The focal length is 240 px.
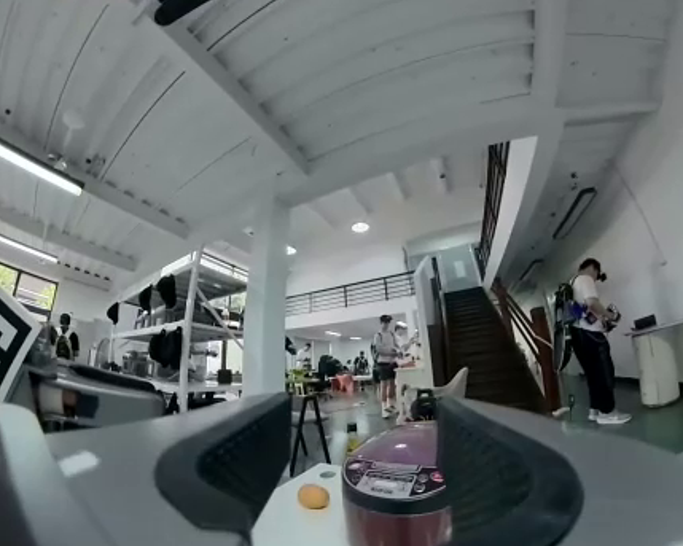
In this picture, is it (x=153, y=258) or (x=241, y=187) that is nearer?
(x=241, y=187)

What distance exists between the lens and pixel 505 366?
10.666 ft

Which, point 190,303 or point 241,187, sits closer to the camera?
point 190,303

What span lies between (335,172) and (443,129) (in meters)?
0.891

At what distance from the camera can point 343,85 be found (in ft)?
4.567

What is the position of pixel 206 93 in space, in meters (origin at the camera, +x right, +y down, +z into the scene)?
(-0.968, -1.254, 1.352)

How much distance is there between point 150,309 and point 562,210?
4909mm

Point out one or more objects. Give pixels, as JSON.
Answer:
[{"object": "cooker", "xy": [397, 508]}]

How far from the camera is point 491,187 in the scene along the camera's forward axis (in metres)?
3.557

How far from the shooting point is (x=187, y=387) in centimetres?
126.1

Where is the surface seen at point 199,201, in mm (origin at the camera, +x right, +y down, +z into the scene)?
(-1594, -801, 2457)

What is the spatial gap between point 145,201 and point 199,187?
807 mm

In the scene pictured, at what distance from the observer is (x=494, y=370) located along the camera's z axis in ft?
10.853

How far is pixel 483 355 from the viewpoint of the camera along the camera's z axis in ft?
12.297

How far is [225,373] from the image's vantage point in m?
1.799

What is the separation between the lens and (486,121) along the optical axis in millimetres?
1359

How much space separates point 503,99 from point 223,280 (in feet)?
8.659

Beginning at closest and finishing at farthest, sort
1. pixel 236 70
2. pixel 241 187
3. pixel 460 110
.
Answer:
pixel 236 70, pixel 460 110, pixel 241 187
